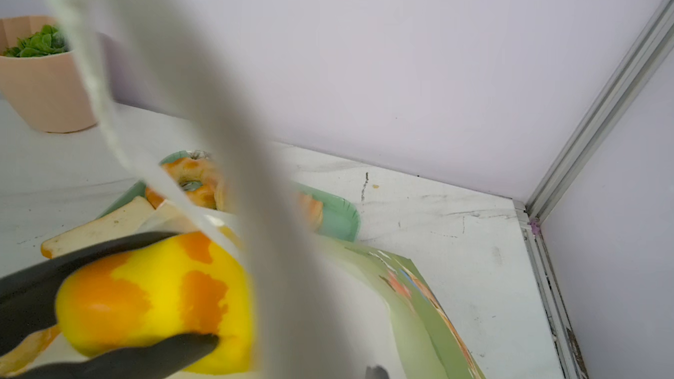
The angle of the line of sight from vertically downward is 48 deg.
